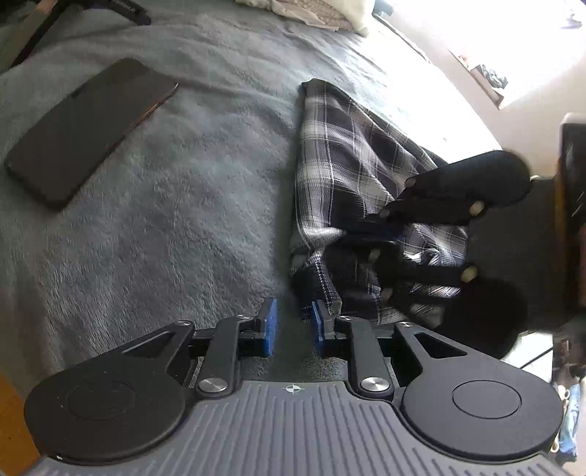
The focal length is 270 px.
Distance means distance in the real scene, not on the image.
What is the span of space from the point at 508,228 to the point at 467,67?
2298mm

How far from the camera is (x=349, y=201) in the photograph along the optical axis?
0.222 m

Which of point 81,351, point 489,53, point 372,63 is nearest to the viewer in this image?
point 81,351

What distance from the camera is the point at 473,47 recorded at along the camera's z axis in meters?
1.502

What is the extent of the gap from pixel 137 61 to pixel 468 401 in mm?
321

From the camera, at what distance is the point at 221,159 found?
7.81 inches

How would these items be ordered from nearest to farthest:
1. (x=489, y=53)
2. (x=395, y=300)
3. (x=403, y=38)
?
(x=395, y=300) < (x=403, y=38) < (x=489, y=53)

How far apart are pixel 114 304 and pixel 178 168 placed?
0.336 ft

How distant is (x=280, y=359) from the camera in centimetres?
16.2

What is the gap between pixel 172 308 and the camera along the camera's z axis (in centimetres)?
14.2

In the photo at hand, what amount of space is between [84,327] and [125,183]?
96 mm

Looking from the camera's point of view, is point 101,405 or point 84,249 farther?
point 84,249

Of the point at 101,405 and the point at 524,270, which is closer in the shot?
the point at 101,405

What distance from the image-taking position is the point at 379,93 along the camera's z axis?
16.92 inches

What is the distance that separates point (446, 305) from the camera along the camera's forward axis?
0.502 ft

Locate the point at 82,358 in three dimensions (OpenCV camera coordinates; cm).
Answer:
(-11.3, 6.2, 10.7)

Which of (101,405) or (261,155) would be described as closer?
(101,405)

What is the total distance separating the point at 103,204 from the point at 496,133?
7.937ft

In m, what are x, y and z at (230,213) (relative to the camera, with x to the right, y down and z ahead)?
(-0.043, -0.021, 0.185)

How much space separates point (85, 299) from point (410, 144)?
0.370 metres

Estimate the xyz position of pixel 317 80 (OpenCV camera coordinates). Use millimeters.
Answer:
(30, -202, 296)

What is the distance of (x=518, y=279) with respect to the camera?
0.124m

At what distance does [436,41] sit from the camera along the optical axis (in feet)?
4.685
